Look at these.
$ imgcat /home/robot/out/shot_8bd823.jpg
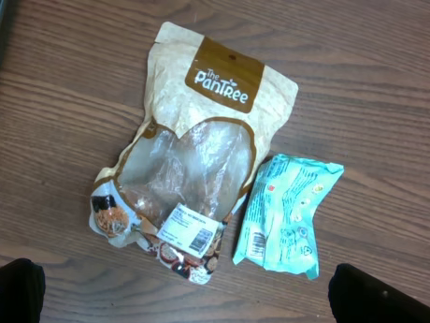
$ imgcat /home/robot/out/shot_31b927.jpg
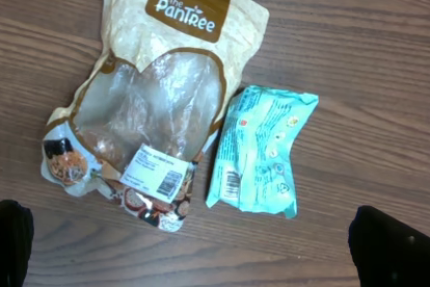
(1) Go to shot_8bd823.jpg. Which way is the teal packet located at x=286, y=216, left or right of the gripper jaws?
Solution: Right.
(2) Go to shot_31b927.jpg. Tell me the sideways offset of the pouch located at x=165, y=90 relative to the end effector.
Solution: Left by 18 mm.
